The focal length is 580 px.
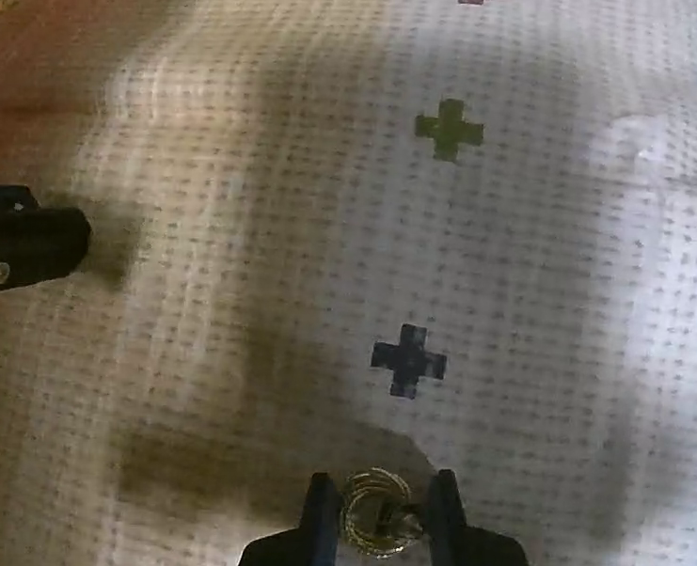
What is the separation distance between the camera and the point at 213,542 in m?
0.12

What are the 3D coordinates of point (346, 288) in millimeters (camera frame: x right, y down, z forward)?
(0, 1, 130)

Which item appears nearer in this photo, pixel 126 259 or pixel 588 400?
pixel 588 400

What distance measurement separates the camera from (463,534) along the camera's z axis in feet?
0.29

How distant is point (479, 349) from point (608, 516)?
4.7cm

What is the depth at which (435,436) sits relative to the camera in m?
0.12

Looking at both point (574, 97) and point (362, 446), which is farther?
point (574, 97)

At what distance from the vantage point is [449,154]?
0.14 m

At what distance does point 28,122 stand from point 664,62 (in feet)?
0.63

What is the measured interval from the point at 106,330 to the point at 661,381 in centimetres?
13.0

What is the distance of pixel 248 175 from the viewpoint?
14.1 cm

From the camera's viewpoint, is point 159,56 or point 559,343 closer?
point 559,343

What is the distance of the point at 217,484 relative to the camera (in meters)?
0.12

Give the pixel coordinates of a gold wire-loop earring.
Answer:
(374, 513)

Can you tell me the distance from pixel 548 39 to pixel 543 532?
5.08 inches

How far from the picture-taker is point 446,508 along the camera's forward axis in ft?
0.32

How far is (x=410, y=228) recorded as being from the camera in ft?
0.43

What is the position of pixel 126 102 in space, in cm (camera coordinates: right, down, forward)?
(-6.4, -5.3, 15.2)
